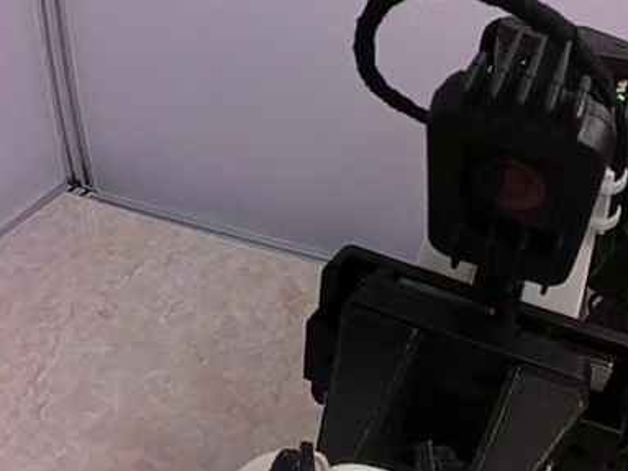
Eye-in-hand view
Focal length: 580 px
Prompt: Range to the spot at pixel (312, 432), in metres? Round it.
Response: 0.48

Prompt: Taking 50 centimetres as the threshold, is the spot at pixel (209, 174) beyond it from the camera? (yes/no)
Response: Yes.

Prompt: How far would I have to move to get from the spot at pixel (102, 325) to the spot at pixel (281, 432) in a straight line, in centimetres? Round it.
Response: 23

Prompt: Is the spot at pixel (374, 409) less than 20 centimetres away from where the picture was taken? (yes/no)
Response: Yes.

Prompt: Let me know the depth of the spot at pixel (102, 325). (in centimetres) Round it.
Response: 58

